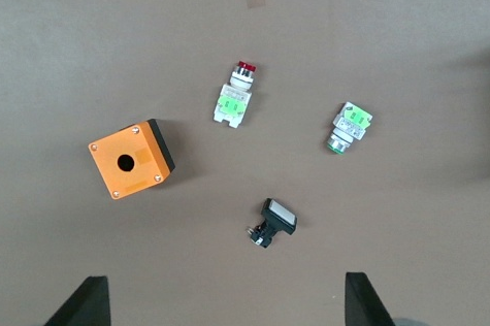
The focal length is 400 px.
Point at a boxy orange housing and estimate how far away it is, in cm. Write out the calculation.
Pixel: (133, 159)
Opposite edges: (101, 173), (165, 146)
Size in pixels = sqrt((165 - 101)^2 + (173 - 146)^2) = 69 px
Actual size: about 8.5 cm
Distance = focal length * actual size / size in pixels = 400 * 8.5 / 69 = 49.3 cm
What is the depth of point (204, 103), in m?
0.535
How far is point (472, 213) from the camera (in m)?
0.545
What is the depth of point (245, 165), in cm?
54.7
